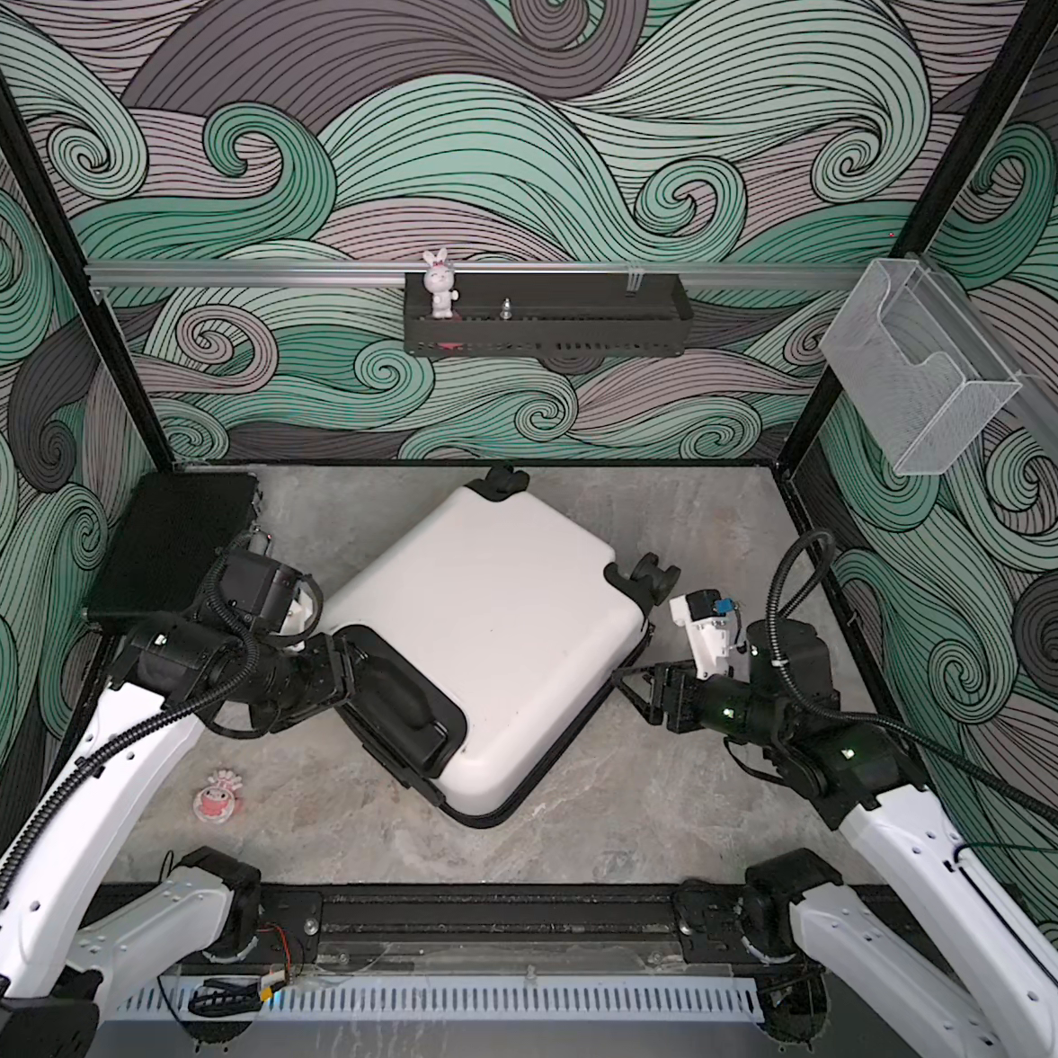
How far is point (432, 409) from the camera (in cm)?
118.6
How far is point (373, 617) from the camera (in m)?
0.79
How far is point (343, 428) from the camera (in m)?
1.23
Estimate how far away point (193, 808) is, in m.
0.81
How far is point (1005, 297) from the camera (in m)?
0.80
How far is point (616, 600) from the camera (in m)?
0.79
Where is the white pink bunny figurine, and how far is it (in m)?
(439, 275), 0.901 m
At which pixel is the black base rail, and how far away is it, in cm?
(304, 924), 74.4 cm
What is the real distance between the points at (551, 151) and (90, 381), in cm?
76.8
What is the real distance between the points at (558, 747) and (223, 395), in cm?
82.3
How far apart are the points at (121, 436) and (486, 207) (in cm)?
71.4
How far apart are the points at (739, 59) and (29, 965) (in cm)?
107.8
